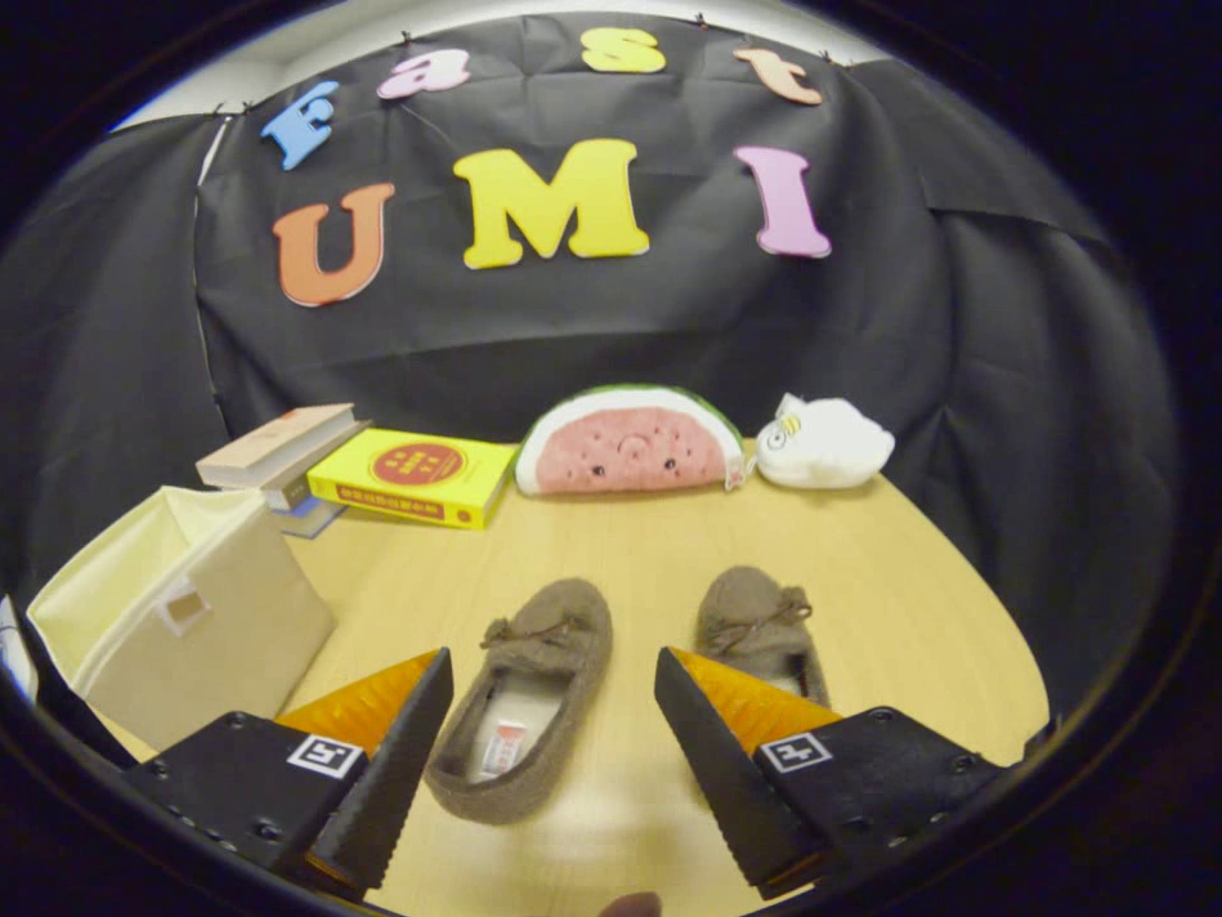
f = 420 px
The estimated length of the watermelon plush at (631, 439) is 28 cm.
